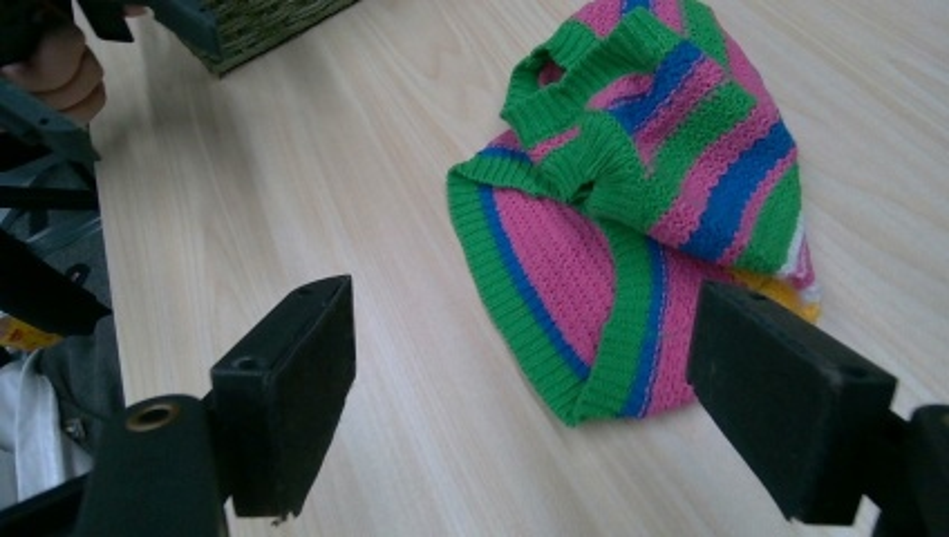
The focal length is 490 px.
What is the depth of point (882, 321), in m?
0.19
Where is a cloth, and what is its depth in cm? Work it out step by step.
Location: (623, 200)
Edge pixels: (482, 296), (780, 119)
Size in pixels = sqrt((780 - 482)^2 + (296 - 119)^2) = 347 px
Physical size: about 14.7 cm
Distance from the camera = focal length * physical size / size in pixels = 490 * 14.7 / 347 = 20.8 cm
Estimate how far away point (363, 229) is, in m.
0.27
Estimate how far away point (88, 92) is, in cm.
29.4
